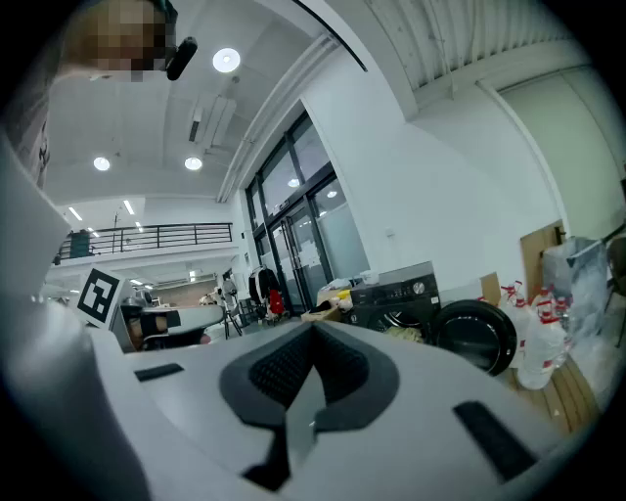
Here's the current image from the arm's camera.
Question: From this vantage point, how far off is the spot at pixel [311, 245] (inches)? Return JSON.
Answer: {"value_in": 118.2}

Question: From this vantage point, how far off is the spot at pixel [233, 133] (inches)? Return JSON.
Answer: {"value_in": 135.4}

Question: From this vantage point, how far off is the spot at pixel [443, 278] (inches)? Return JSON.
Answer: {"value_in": 48.6}

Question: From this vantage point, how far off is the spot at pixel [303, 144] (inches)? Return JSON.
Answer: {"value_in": 119.2}

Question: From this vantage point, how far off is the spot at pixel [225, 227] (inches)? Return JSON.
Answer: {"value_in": 204.0}

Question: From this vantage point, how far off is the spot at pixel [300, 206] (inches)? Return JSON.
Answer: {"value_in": 124.1}

